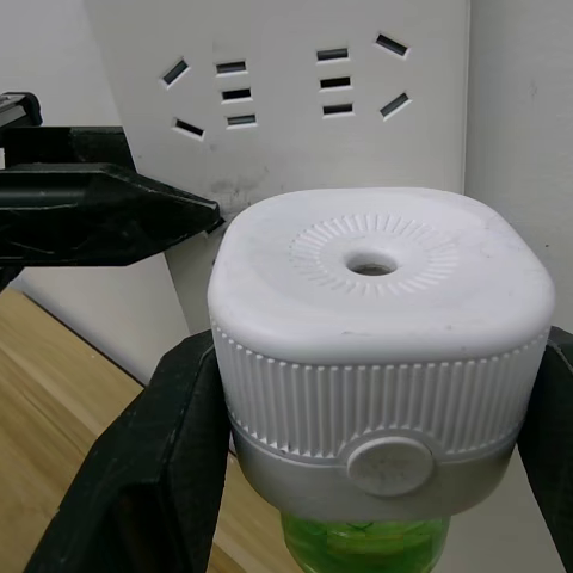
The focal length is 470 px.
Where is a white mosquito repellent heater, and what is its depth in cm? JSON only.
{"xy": [375, 324], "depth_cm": 6.3}
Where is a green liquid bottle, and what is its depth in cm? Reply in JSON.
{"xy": [363, 543], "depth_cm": 9.1}
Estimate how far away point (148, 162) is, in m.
0.127
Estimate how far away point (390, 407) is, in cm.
6.5
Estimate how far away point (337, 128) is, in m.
0.124
